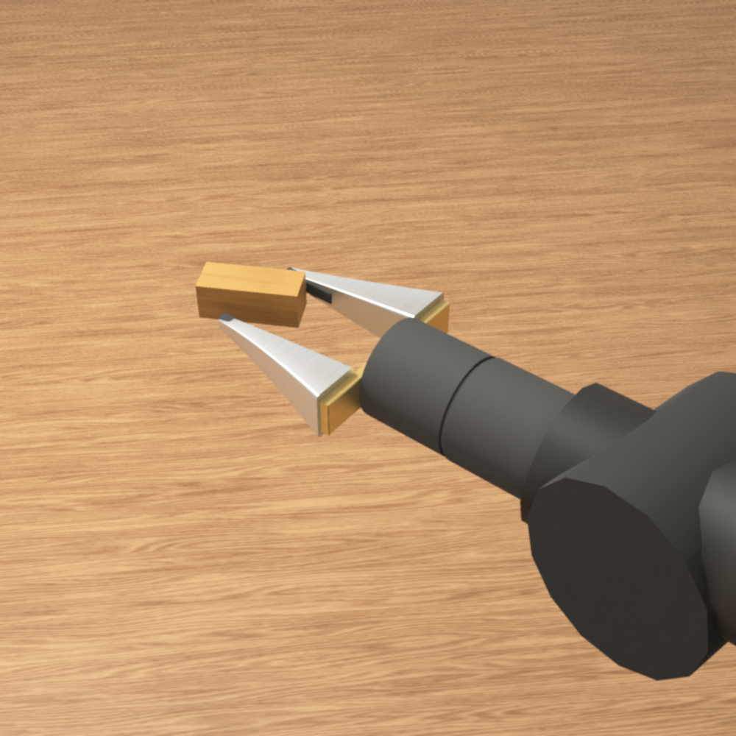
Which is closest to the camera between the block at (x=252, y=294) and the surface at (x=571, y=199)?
The block at (x=252, y=294).
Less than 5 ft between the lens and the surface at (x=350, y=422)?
No.
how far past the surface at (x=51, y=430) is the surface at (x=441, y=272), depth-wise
Roughly 1.2 ft.
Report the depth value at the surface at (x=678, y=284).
Roughly 7.5 ft.
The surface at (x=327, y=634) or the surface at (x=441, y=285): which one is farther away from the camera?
The surface at (x=441, y=285).
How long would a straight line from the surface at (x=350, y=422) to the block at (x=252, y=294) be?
Roughly 4.3 ft.
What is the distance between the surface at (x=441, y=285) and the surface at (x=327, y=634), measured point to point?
Roughly 3.0 ft.
